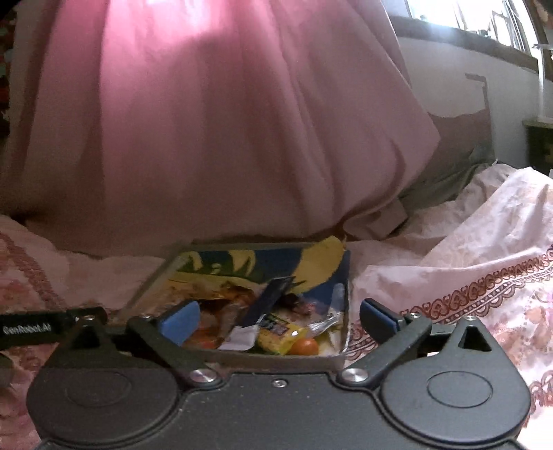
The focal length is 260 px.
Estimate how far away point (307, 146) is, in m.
0.496
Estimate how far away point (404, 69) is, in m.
0.448
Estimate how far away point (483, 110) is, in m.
0.553
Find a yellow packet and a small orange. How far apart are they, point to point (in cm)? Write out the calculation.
Yellow packet: pixel (280, 332), depth ≈ 30.3 cm
Small orange: pixel (304, 346), depth ≈ 28.0 cm
Gap in the image plane ≈ 3.0 cm
Depth gap = 30.3 - 28.0 = 2.3 cm
Total distance = √(gap in the image plane² + depth gap²) = √(3.0² + 2.3²) = 3.8 cm
